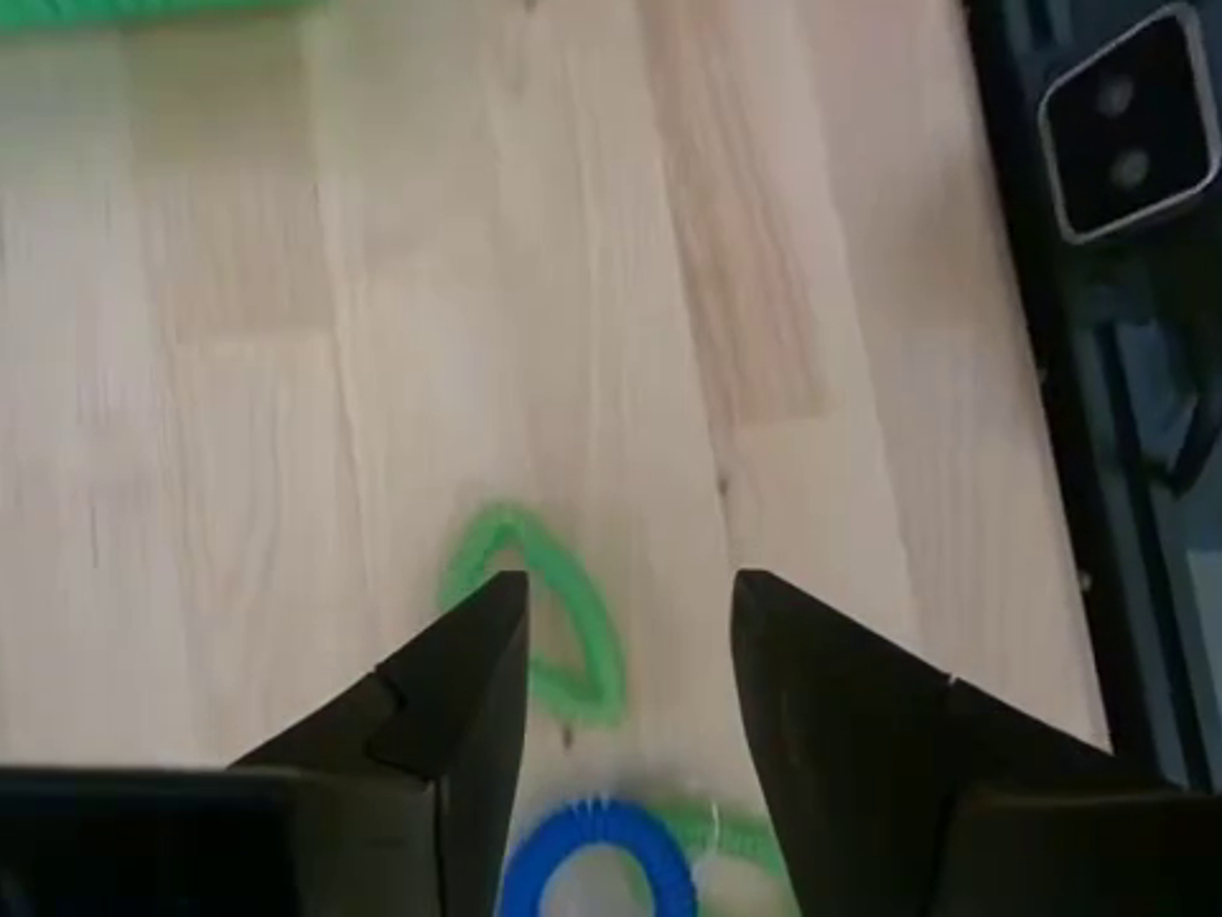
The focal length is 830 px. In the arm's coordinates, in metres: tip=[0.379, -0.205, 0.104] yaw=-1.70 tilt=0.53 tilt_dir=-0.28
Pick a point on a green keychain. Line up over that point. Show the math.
Green keychain: at (538, 612)
Going straight down, the gripper lands at: (538, 610)
Offset right in the picture ~ 0.000 m
Offset up in the picture ~ -0.001 m
Picture right, in the arm's axes = (cos(yaw), sin(yaw)) = (cos(-1.70), sin(-1.70)) = (-0.129, -0.992)
Picture up, in the arm's axes = (-sin(yaw), cos(yaw)) = (0.992, -0.129)
Move = offset right * picture right + offset up * picture up = 0.000 * (-0.129, -0.992) + (-0.001) * (0.992, -0.129) = (-0.001, 0.000) m
Target = tip + move = (0.379, -0.205) + (-0.001, 0.000) = (0.378, -0.205) m
Distance to move = sqrt((-0.001)**2 + 0.000**2) = 0.001 m
Already lined up (within 0.02 m)? 0.001 < 0.02, so yes
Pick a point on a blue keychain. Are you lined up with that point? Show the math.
Blue keychain: at (596, 862)
Going straight down, the gripper lands at: (538, 610)
Offset right in the picture ~ 0.014 m
Offset up in the picture ~ -0.061 m
Picture right, in the arm's axes = (cos(yaw), sin(yaw)) = (cos(-1.70), sin(-1.70)) = (-0.129, -0.992)
Picture up, in the arm's axes = (-sin(yaw), cos(yaw)) = (0.992, -0.129)
Move = offset right * picture right + offset up * picture up = 0.014 * (-0.129, -0.992) + (-0.061) * (0.992, -0.129) = (-0.062, -0.006) m
Target = tip + move = (0.379, -0.205) + (-0.062, -0.006) = (0.317, -0.211) m
Distance to move = sqrt((-0.062)**2 + (-0.006)**2) = 0.062 m
Lined up (within 0.02 m)? 0.062 >= 0.02, so no
